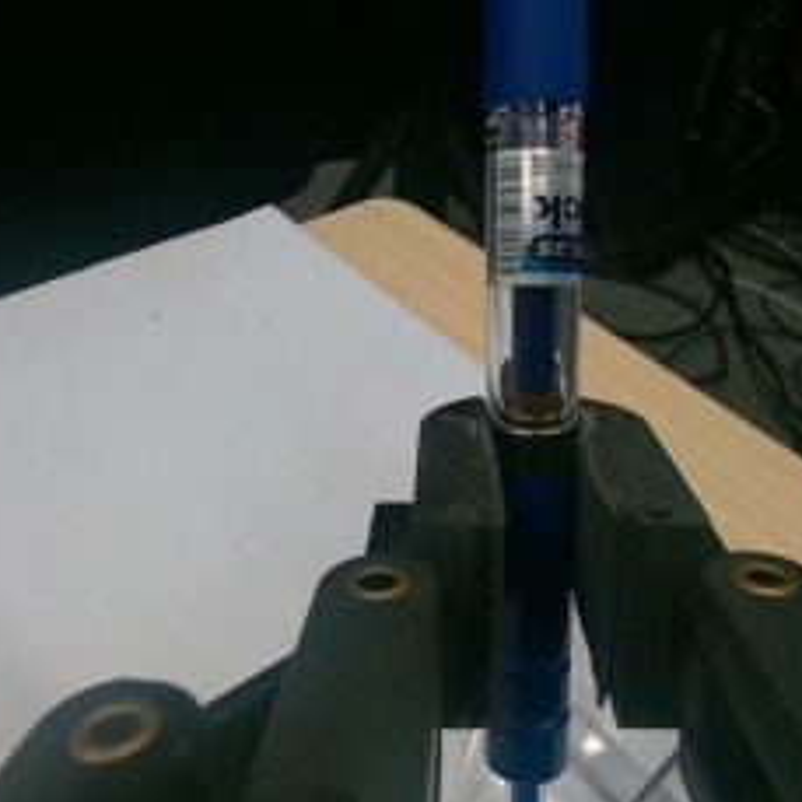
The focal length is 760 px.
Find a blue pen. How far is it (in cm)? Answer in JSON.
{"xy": [530, 183], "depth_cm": 9.0}
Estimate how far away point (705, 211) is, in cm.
161.4
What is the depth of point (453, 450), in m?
0.092
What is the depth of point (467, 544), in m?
0.077
